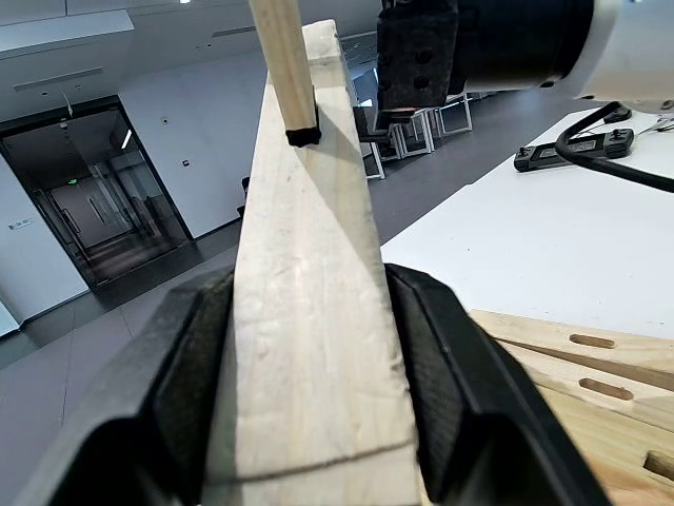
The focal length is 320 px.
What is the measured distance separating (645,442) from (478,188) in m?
0.672

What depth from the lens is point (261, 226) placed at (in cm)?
9.1

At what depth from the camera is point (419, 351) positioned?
69mm

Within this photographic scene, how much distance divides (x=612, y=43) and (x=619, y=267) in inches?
12.53

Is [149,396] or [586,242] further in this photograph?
[586,242]

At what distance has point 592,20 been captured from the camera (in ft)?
0.476

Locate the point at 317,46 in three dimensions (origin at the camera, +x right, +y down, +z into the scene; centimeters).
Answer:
(-0.5, -8.1, 12.0)

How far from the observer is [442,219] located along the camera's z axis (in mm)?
682

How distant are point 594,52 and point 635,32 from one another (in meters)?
0.017

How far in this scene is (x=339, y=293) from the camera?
78 mm

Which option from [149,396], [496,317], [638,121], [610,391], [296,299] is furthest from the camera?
[638,121]

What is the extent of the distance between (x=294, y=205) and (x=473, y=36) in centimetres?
13.4

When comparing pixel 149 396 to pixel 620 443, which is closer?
pixel 149 396

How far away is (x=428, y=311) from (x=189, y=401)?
5.1 centimetres

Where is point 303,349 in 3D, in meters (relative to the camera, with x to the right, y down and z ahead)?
(-0.006, 0.019, 0.071)

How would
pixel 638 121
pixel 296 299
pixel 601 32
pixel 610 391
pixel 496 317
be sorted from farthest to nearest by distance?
1. pixel 638 121
2. pixel 496 317
3. pixel 610 391
4. pixel 601 32
5. pixel 296 299

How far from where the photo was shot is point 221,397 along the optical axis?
0.224 feet

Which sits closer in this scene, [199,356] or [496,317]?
[199,356]

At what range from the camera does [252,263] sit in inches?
3.40

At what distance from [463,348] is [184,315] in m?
0.056

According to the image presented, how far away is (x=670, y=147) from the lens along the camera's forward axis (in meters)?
0.573

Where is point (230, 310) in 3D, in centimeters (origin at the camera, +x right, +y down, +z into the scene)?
(-2.6, 1.2, 8.1)

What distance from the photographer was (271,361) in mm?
70
